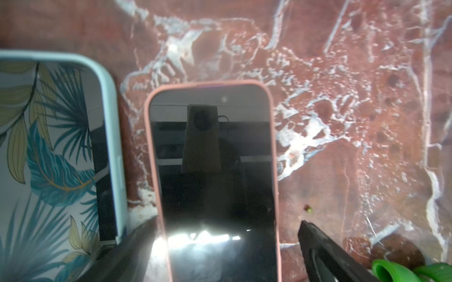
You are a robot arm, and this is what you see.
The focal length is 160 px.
Is the glossy pink-cased phone @ [190, 85] leftwards compared to the claw?
1) Yes
2) No
1
How far must the end effector move forward until its tips are level with the glossy pink-cased phone @ [190, 85]?
1) 0.8 centimeters
2) 1.8 centimeters
3) 4.0 centimeters
3
